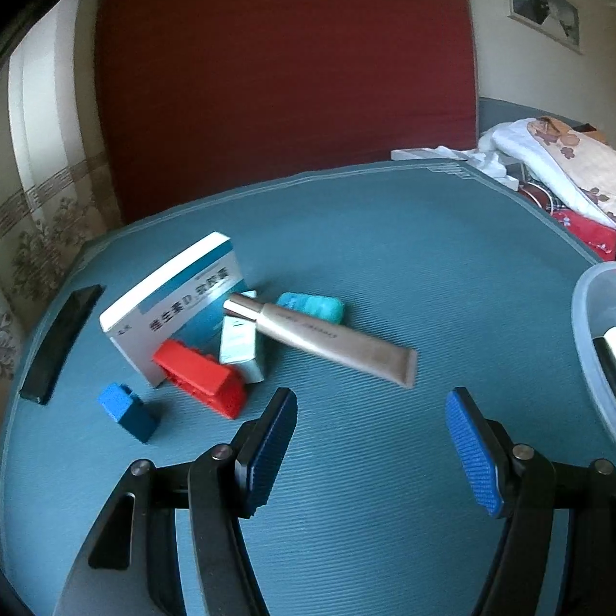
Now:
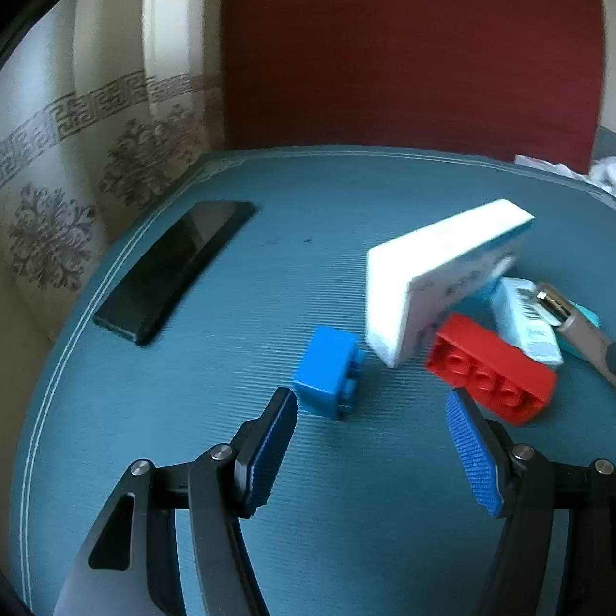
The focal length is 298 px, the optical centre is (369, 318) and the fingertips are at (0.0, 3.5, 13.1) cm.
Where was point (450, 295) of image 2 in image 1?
[161, 328]
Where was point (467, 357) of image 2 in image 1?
[176, 371]
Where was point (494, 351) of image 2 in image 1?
[188, 363]
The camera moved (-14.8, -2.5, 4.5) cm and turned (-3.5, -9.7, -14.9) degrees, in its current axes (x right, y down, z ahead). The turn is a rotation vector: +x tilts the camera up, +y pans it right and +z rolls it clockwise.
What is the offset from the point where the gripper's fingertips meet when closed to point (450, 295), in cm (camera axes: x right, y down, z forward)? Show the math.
Same point in image 1: (161, 328)
Lens distortion: too large to triangulate
Estimated depth: about 14.6 cm
Right of the camera: about 4.1 cm
Down from the camera: about -1.2 cm
From the fingertips = (right, down, depth) - fingertips = (4.1, -1.2, 14.6) - (0.0, 3.5, 13.1) = (4.1, -4.7, 1.5) cm
If I closed now, would that point be between the fingertips? no
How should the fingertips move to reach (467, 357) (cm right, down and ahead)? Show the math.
Same point in image 1: (176, 371)
Lens distortion: too large to triangulate
Estimated depth: about 13.9 cm
Right of the camera: about 4.8 cm
Down from the camera: about 1.9 cm
From the fingertips = (right, down, depth) - fingertips = (4.8, 1.9, 13.9) - (0.0, 3.5, 13.1) = (4.8, -1.6, 0.8) cm
If I closed now, would that point be between the fingertips? maybe
